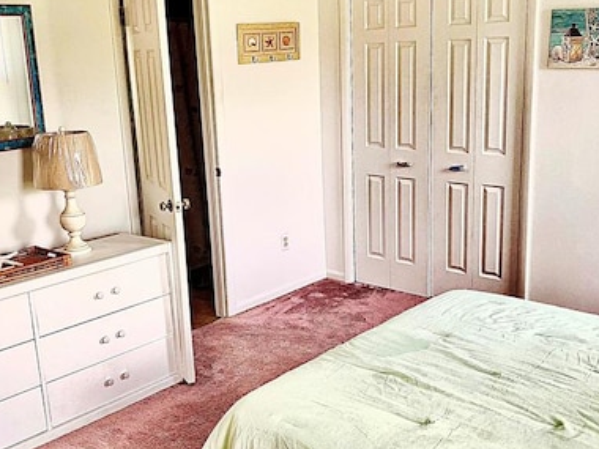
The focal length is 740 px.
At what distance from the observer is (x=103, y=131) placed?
12.5 ft

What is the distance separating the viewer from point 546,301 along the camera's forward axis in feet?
13.7

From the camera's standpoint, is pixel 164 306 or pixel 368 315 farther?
pixel 368 315

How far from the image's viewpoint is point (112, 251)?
3.49m

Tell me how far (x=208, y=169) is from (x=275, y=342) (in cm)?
112

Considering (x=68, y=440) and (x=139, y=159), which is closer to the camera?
(x=68, y=440)

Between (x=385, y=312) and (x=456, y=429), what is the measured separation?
248cm

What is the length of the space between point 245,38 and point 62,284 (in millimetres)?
1986

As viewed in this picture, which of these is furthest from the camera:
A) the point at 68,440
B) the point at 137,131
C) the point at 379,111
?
the point at 379,111

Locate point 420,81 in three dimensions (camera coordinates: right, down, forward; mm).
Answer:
(730, -868, 4499)

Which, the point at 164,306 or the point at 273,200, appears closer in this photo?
the point at 164,306

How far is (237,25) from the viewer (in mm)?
4394

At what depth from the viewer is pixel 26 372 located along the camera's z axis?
309cm

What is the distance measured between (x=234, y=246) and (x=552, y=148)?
1.94m

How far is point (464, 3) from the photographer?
166 inches

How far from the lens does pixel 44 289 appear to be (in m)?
3.12

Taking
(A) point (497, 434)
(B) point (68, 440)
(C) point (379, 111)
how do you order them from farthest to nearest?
(C) point (379, 111), (B) point (68, 440), (A) point (497, 434)

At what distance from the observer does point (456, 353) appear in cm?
258

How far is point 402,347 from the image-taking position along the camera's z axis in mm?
2667

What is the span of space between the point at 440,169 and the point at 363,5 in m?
1.14

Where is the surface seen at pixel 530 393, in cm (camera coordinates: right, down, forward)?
(71, 52, 228)

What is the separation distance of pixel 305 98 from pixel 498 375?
289cm

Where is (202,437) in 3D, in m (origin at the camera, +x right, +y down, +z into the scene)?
(-0.42, 0.93, 3.20)
